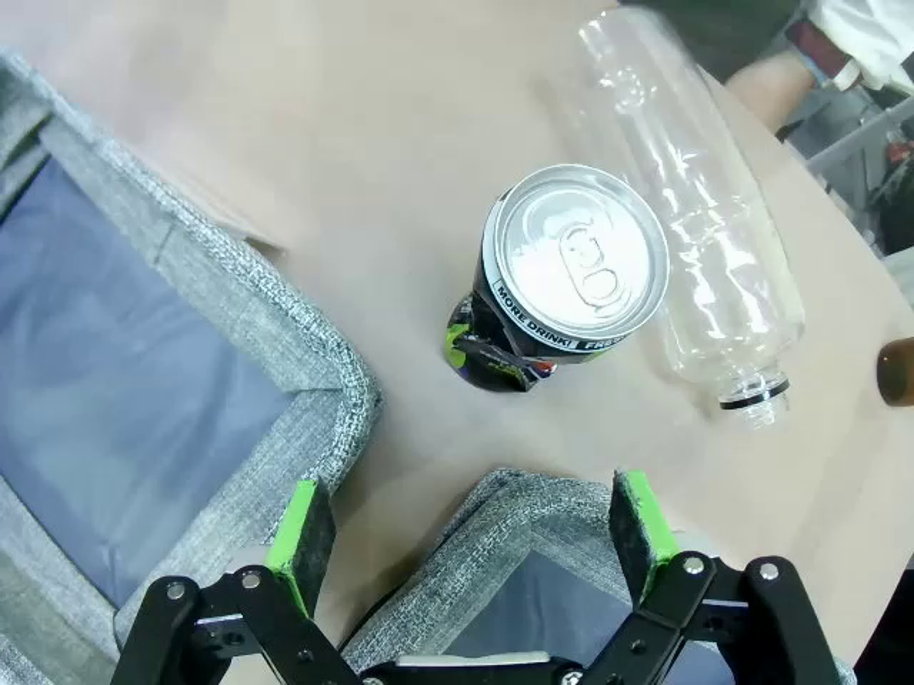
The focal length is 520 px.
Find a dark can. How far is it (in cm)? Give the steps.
Pixel: (573, 271)
Edges: (479, 255), (647, 318)
Size in pixels = √((647 - 479)² + (318 - 255)²) = 179 px
Actual size ≈ 5.2 cm
Distance = focal length · actual size / size in pixels = 520 · 5.2 / 179 = 15.1 cm
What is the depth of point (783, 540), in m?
0.278
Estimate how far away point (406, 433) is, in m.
0.254
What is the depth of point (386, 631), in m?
0.165
